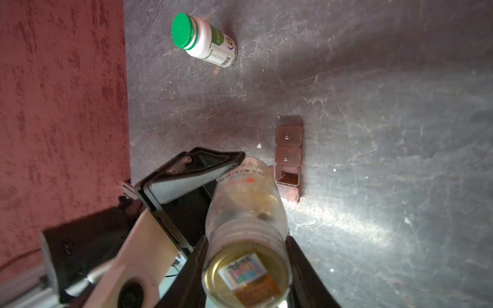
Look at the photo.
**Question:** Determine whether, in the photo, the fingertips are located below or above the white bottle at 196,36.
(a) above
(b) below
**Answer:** (b)

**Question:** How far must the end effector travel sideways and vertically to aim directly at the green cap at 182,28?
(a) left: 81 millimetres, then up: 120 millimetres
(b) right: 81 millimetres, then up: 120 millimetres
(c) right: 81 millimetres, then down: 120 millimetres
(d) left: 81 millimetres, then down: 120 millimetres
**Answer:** (a)

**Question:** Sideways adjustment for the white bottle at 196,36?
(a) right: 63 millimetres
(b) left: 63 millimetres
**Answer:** (b)

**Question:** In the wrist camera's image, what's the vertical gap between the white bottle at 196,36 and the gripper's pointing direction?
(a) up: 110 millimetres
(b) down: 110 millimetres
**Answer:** (a)

